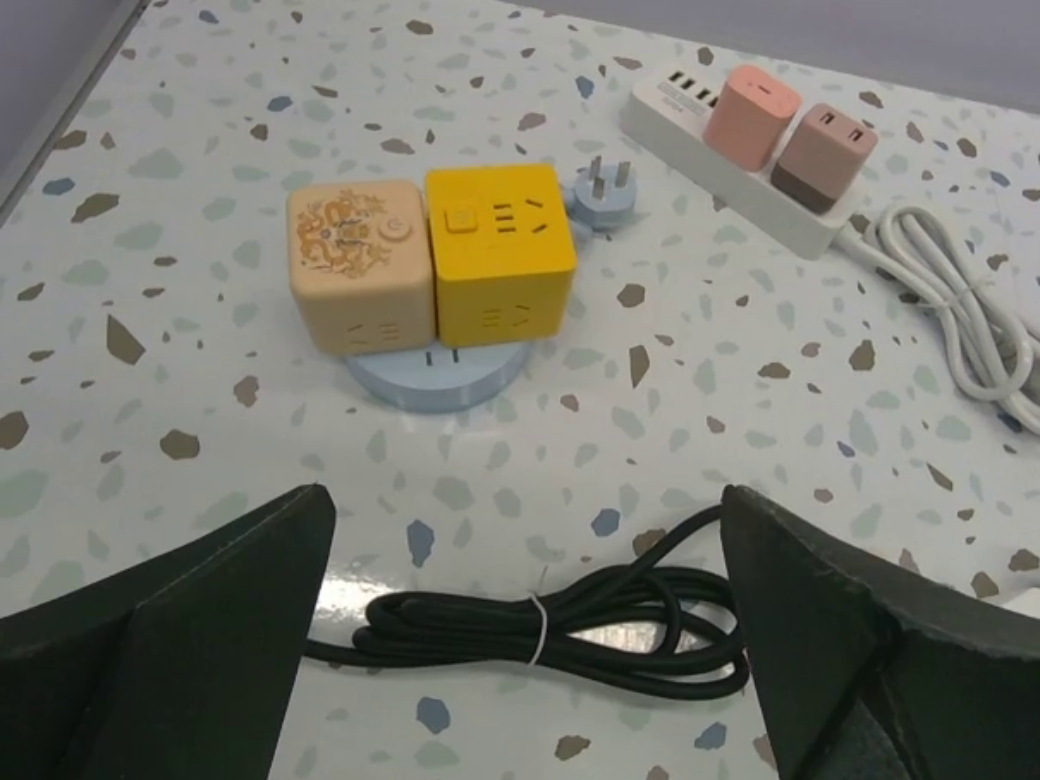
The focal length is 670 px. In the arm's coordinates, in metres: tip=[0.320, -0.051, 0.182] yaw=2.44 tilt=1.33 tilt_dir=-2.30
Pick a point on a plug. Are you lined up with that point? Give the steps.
Plug: pixel (605, 186)
Going straight down, the gripper lands at: (498, 610)
Offset right in the picture ~ 0.052 m
Offset up in the picture ~ 0.236 m
Picture right, in the arm's axes = (cos(yaw), sin(yaw)) = (cos(2.44), sin(2.44)) = (-0.764, 0.645)
Picture up, in the arm's axes = (-sin(yaw), cos(yaw)) = (-0.645, -0.764)
Move = offset right * picture right + offset up * picture up = 0.052 * (-0.764, 0.645) + 0.236 * (-0.645, -0.764) = (-0.192, -0.147) m
New position = tip + move = (0.320, -0.051) + (-0.192, -0.147) = (0.128, -0.198) m
Distance to move = sqrt((-0.192)**2 + (-0.147)**2) = 0.242 m
Lined up (within 0.02 m)? 0.242 >= 0.02, so no
